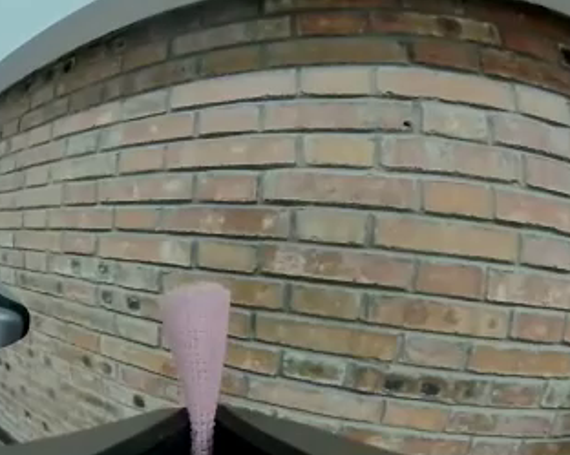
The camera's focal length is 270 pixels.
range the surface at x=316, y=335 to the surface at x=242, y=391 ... 180 mm.
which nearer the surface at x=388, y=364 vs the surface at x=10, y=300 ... The surface at x=10, y=300.
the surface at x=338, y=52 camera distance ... 450 mm.
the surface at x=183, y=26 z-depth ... 492 mm.
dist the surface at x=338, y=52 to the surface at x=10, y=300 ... 548 mm.
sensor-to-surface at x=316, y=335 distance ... 439 mm.
